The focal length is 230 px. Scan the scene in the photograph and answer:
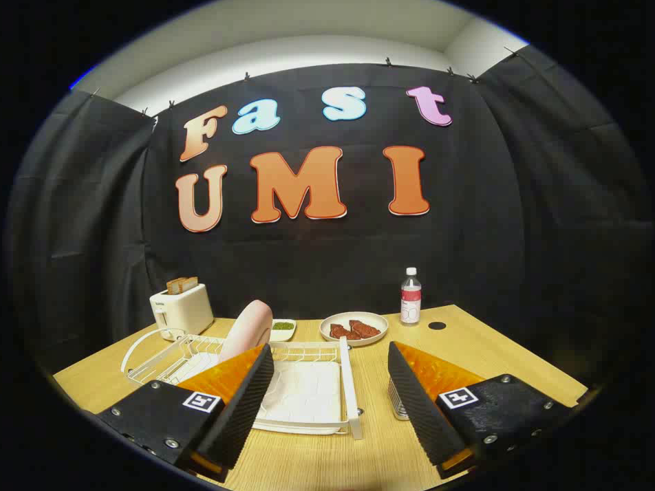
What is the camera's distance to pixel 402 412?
0.216 metres

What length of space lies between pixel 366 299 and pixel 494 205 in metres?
0.646

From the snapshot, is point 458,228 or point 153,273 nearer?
point 458,228

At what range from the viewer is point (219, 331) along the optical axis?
1.966 ft

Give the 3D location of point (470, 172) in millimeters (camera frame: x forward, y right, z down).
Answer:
(697, 548, -330)

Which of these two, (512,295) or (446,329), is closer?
(446,329)

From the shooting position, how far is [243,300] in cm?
80.3

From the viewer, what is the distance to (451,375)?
85 mm

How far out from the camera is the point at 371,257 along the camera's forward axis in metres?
0.753

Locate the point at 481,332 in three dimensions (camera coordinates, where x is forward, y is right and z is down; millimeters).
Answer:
(467, 422, 267)

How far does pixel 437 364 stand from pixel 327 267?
0.670 metres

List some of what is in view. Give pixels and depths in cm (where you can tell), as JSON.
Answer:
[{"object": "small metal mesh basket", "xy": [398, 404]}, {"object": "white dish rack", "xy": [321, 383], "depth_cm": 33.8}, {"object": "wooden bench", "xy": [486, 349], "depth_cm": 37.1}, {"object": "white toaster", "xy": [181, 311], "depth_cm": 49.7}, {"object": "pink plate", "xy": [249, 328]}, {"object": "water bottle", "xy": [410, 297]}]

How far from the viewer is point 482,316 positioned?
2.350 ft

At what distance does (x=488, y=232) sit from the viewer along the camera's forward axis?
69.5 centimetres

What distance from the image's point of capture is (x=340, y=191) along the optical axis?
74.7cm

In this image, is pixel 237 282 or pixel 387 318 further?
pixel 237 282

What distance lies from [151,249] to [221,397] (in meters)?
1.079

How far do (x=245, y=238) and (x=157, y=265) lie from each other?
1.665 feet
